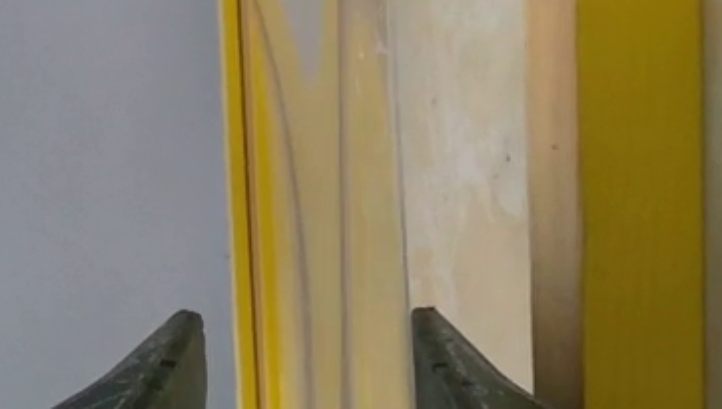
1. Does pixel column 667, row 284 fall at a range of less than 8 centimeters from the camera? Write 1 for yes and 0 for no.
0
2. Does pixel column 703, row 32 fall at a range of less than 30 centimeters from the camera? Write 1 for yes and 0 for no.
1
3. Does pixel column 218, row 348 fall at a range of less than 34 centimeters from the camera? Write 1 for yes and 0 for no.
0
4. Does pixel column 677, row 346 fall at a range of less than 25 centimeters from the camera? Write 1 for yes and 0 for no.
1
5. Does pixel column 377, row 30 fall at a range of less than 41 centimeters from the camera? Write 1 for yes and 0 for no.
1
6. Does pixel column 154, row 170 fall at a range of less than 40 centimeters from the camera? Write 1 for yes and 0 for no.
0
